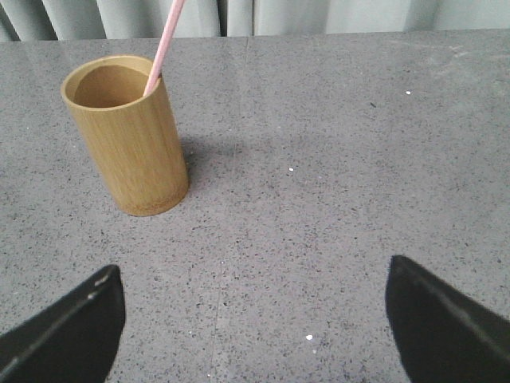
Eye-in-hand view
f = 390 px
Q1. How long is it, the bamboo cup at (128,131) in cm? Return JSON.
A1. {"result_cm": 14.6}

